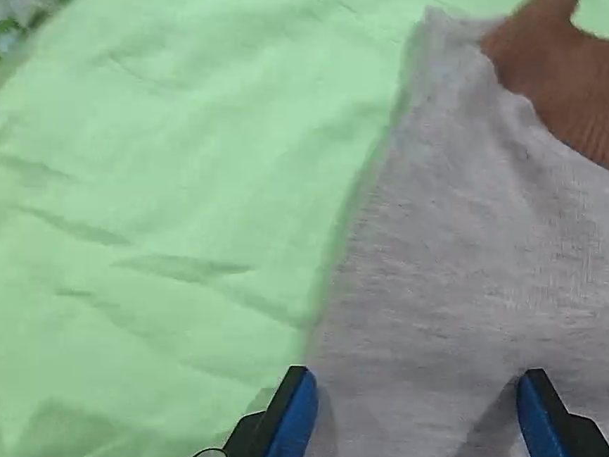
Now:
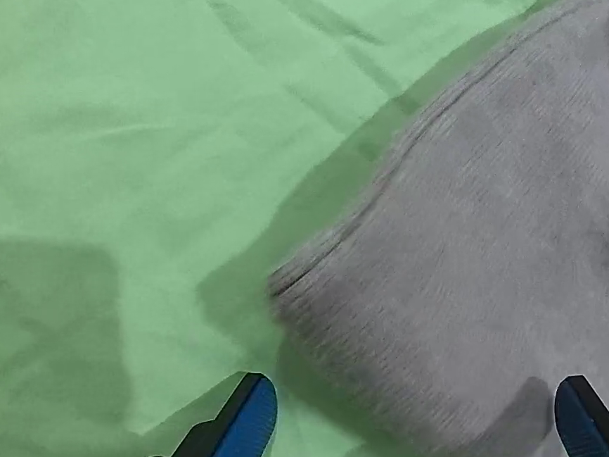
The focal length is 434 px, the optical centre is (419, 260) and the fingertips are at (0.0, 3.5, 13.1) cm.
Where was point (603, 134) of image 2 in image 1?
[512, 246]
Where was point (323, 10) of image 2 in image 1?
[187, 262]
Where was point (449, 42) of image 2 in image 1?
[318, 223]
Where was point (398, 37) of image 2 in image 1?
[265, 252]
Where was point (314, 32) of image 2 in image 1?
[191, 288]
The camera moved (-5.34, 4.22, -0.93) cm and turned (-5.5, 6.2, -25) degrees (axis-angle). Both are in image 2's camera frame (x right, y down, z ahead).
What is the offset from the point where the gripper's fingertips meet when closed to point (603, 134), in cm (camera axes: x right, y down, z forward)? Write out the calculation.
Same point in image 1: (512, 246)
Lens distortion: too large to triangulate
Depth by eye ~ 15.5 cm
Right of the camera ~ 7.3 cm
Down from the camera ~ -5.0 cm
From the fingertips = (right, down, depth) - fingertips = (7.3, -5.0, 15.5) - (0.0, 3.5, 13.1) = (7.3, -8.5, 2.4) cm
Would closing now pinch that exact spot? no
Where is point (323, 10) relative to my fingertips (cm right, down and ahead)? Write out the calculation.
Same point in image 1: (187, 262)
Lens distortion: noticeable, but triangulation still works here
Corrected for the turn = (187, 262) rotated by (5.5, -6.2, 25) degrees = (152, 103)
Shift in x = 152 - 323 = -171 px
Pixels from centre = 152 - 419 = -267 px
Depth = (focal length * move right - pixels from centre * move ahead) / shift = (434 * (-5.34) - (-267) * (-0.93)) / (-171) = (-2317.56 - 248.31) / (-171) = -2565.87 / (-171) = 15.0 cm
Right of the camera ~ -3.8 cm
Down from the camera ~ -10.0 cm
From the fingertips = (right, down, depth) - fingertips = (-3.8, -10.0, 15.0) - (0.0, 3.5, 13.1) = (-3.8, -13.5, 1.9) cm
Would closing now pinch that exact spot? no
